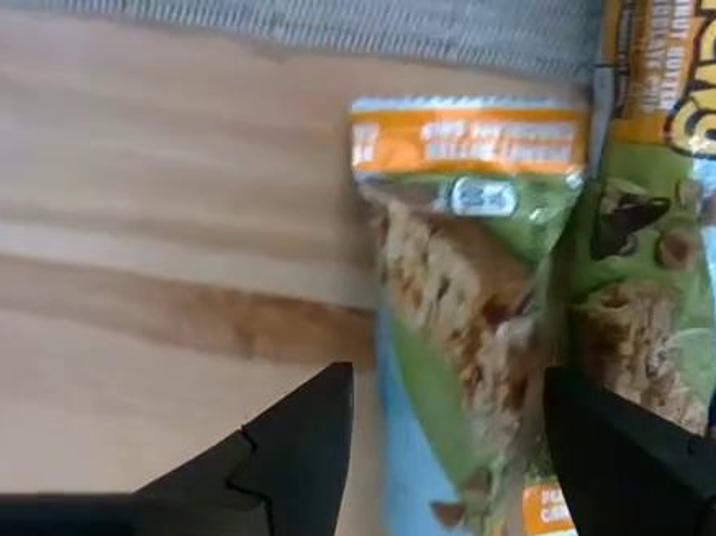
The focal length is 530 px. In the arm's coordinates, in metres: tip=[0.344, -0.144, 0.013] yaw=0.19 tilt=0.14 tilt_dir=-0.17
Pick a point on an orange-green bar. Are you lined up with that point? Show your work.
Orange-green bar: at (456, 281)
Where the gripper would land: (457, 392)
Offset right in the picture ≈ -0.003 m
Offset up in the picture ≈ 0.027 m
Picture right, in the arm's axes = (cos(yaw), sin(yaw)) = (cos(0.19), sin(0.19)) = (0.982, 0.189)
Picture up, in the arm's axes = (-sin(yaw), cos(yaw)) = (-0.189, 0.982)
Move = offset right × picture right + offset up × picture up = -0.003 × (0.982, 0.189) + 0.027 × (-0.189, 0.982) = (-0.008, 0.026) m
Target = tip + move = (0.344, -0.144) + (-0.008, 0.026) = (0.336, -0.118) m
Length of the move = √((-0.008)² + 0.026²) = 0.027 m
Lined up (within 0.02 m)? 0.027 ≥ 0.02, so no
